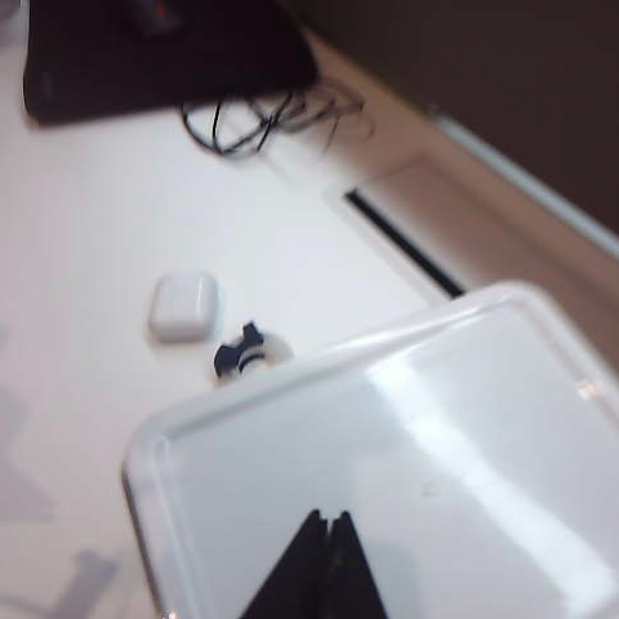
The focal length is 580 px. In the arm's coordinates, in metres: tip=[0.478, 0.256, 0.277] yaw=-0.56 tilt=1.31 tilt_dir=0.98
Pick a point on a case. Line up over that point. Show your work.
Case: at (179, 306)
Where the gripper would land: below the picture
Offset right in the picture ≈ -0.122 m
Offset up in the picture ≈ 0.241 m
Picture right, in the arm's axes = (cos(yaw), sin(yaw)) = (cos(-0.56), sin(-0.56)) = (0.847, -0.531)
Picture up, in the arm's axes = (-sin(yaw), cos(yaw)) = (0.531, 0.847)
Move = offset right × picture right + offset up × picture up = -0.122 × (0.847, -0.531) + 0.241 × (0.531, 0.847) = (0.025, 0.269) m
New position = tip + move = (0.478, 0.256) + (0.025, 0.269) = (0.503, 0.525) m
Length of the move = √(0.025² + 0.269²) = 0.270 m
Lined up before the move (within 0.02 m)? 0.270 ≥ 0.02, so no
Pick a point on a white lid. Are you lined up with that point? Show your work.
White lid: at (482, 440)
Where the gripper would land: below the picture
Offset right in the picture ≈ 0.048 m
Offset up in the picture ≈ 0.067 m
Picture right, in the arm's axes = (cos(yaw), sin(yaw)) = (cos(-0.56), sin(-0.56)) = (0.847, -0.531)
Picture up, in the arm's axes = (-sin(yaw), cos(yaw)) = (0.531, 0.847)
Move = offset right × picture right + offset up × picture up = 0.048 × (0.847, -0.531) + 0.067 × (0.531, 0.847) = (0.076, 0.031) m
New position = tip + move = (0.478, 0.256) + (0.076, 0.031) = (0.554, 0.287) m
Length of the move = √(0.076² + 0.031²) = 0.082 m
Lined up (within 0.02 m)? 0.082 ≥ 0.02, so no
